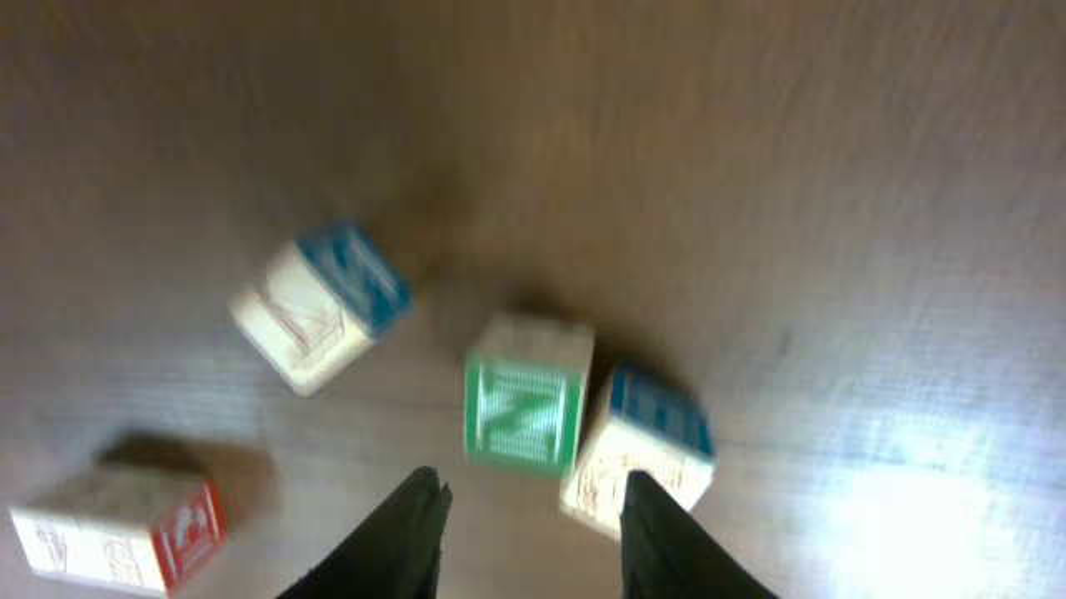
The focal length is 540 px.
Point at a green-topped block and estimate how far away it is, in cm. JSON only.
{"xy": [530, 355], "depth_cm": 14.1}
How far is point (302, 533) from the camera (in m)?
0.209
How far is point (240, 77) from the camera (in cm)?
15.7
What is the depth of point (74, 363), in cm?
20.6
